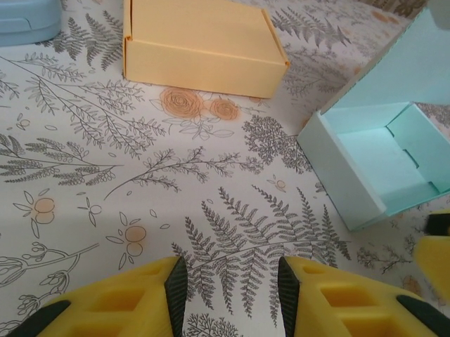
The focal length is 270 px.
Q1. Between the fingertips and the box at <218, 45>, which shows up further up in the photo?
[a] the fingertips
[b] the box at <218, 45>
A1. b

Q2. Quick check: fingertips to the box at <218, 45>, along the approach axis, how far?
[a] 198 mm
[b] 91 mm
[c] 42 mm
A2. a

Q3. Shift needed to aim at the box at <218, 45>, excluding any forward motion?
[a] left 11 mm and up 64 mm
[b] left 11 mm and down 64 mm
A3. a

